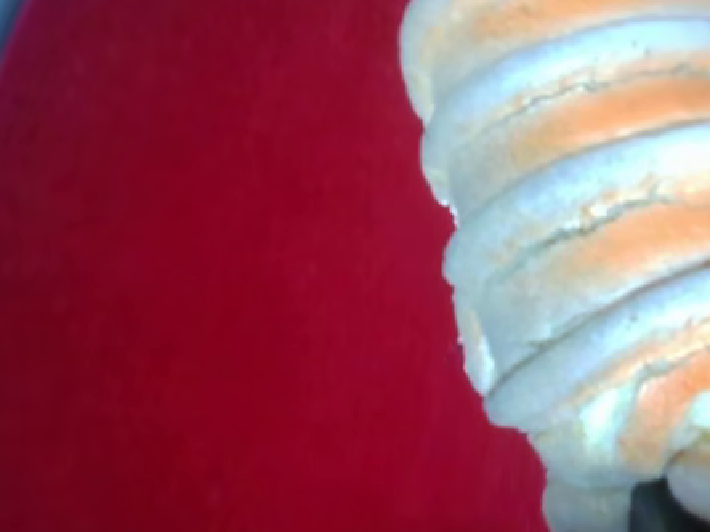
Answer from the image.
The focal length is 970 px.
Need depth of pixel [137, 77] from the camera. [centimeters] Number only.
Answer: 29.1
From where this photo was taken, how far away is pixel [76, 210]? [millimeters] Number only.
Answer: 286
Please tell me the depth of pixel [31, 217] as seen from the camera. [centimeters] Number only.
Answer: 28.8
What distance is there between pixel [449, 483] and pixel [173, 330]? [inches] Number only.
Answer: 3.4
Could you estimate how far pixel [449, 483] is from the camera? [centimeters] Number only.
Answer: 25.3
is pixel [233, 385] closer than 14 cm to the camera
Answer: nope
